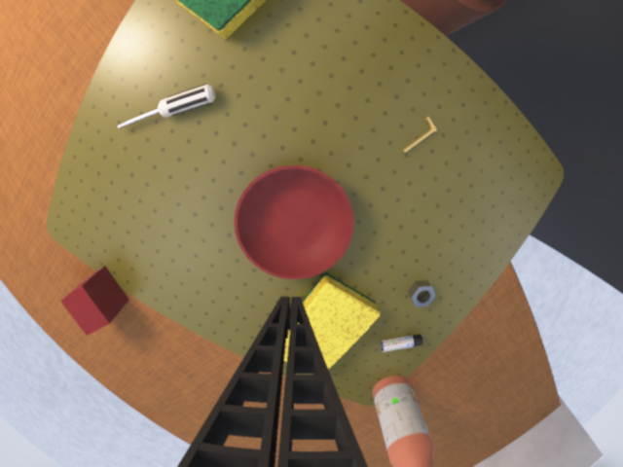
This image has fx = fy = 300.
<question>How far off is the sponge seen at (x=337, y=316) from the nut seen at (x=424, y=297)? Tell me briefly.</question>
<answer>104 mm</answer>
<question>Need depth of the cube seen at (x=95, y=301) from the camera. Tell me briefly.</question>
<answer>259 mm from the camera.</answer>
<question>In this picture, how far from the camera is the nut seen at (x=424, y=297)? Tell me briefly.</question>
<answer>Somewhere near 319 mm.</answer>
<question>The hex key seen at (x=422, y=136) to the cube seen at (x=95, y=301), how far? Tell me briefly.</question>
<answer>approx 371 mm</answer>
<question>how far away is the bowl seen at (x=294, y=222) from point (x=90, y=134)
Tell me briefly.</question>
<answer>It's about 238 mm.</answer>
